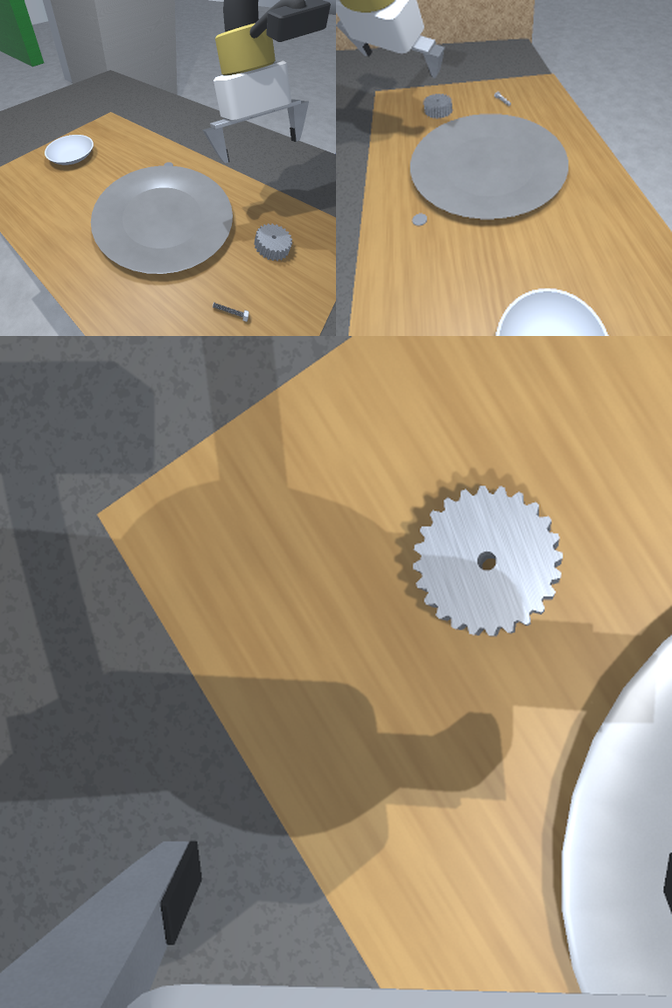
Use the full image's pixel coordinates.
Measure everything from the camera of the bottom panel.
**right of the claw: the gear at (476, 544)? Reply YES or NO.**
YES

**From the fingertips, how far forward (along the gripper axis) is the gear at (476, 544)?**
about 13.2 centimetres

